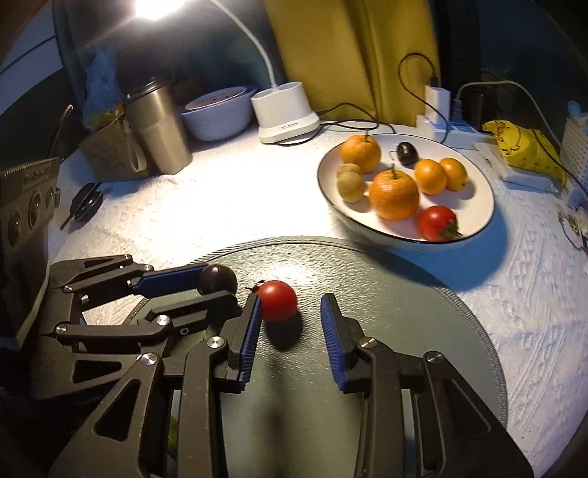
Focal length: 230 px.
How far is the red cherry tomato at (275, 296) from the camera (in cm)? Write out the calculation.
Real size ≈ 2.7 cm
Edges: (268, 280), (286, 320)
Size in the image = √((286 − 268)² + (320 − 280)²) = 44 px
Depth = focal length × real size ÷ size in the image = 230 × 2.7 ÷ 44 = 14.1 cm
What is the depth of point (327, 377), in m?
0.11
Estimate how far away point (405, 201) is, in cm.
15.6
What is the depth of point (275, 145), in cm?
33.0
